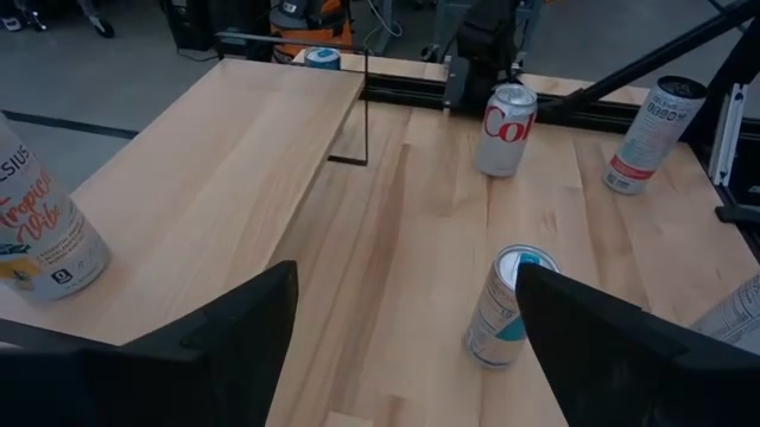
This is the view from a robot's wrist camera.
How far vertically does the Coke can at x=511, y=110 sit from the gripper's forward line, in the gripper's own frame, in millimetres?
16 mm up
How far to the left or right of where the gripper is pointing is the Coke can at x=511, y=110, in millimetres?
154 mm right
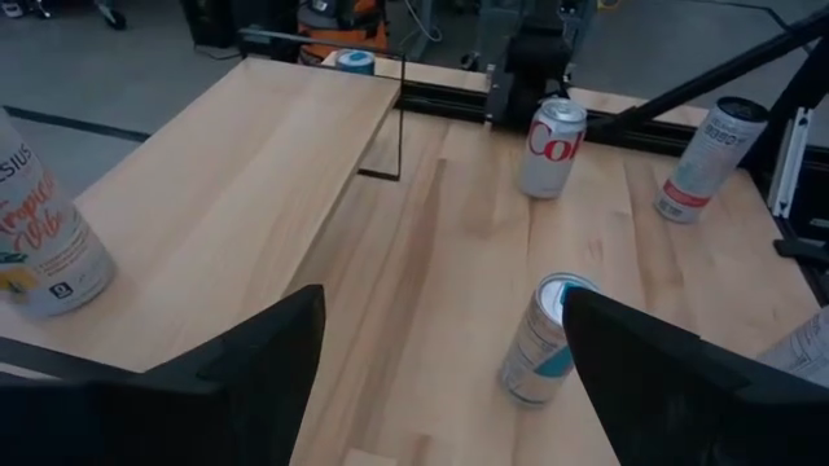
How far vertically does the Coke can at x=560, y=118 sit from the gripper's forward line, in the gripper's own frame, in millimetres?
19 mm up
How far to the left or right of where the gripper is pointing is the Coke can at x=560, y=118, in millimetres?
158 mm right
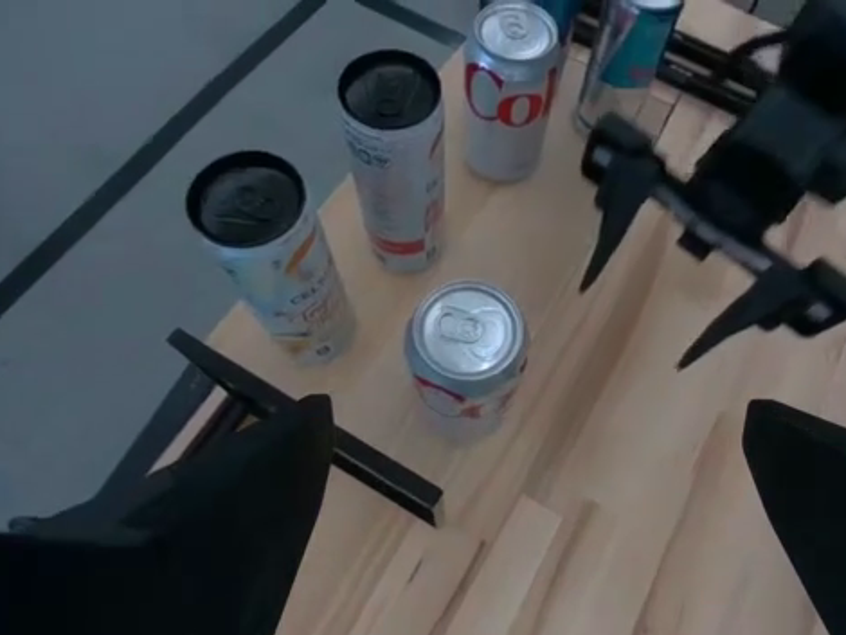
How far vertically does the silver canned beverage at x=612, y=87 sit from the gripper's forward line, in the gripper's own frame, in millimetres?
79 mm up
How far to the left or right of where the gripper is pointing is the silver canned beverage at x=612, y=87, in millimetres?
74 mm right
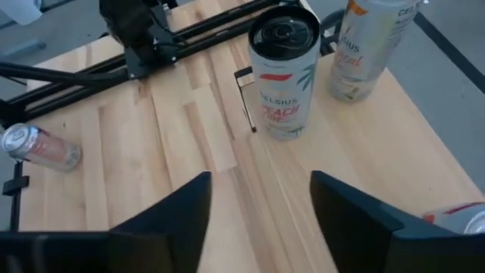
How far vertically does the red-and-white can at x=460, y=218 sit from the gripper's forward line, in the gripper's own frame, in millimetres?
46 mm down
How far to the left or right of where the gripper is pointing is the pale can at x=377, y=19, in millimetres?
102 mm right
